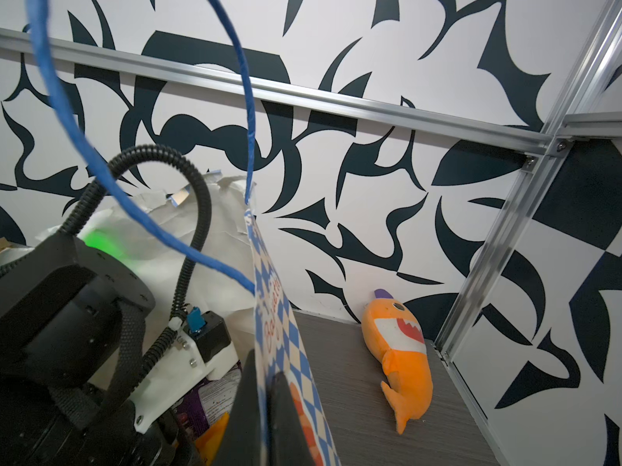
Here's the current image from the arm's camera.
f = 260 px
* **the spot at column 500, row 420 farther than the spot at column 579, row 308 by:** 7.4 cm
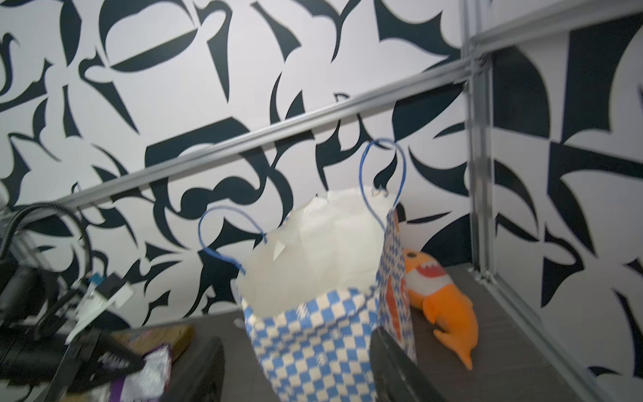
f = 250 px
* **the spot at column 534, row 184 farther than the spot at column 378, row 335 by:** 36.1 cm
